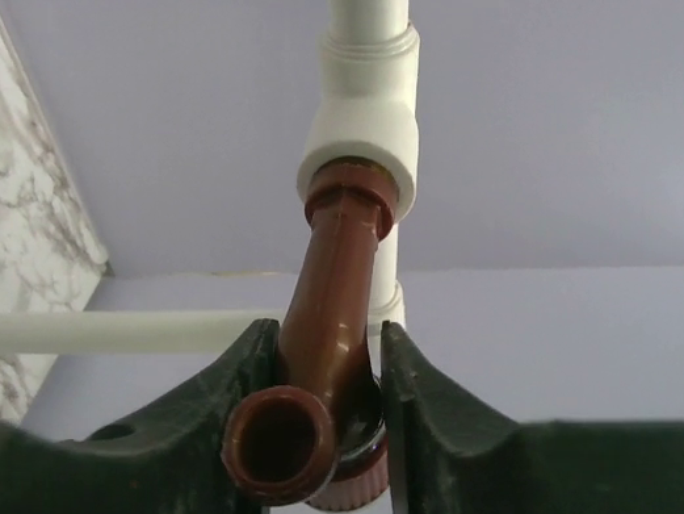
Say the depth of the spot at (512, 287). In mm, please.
717

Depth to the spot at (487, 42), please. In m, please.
0.541

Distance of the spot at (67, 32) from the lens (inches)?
21.7

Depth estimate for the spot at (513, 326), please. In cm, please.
66.5

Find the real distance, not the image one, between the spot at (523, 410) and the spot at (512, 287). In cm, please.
19.9

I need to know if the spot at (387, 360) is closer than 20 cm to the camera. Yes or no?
yes

